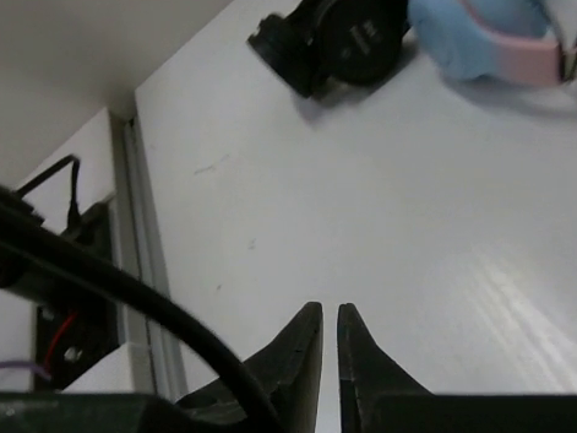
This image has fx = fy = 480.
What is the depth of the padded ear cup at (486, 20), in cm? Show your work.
True span ≈ 8.3 cm
Edge pixels: (409, 20), (546, 20)
Span in pixels = 546 − 409 = 137 px
Distance = focal length × true span / span in pixels = 480 × 8.3 / 137 = 29.1 cm
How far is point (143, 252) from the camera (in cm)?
45.6
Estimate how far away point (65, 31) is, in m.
0.545
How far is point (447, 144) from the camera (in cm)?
31.3
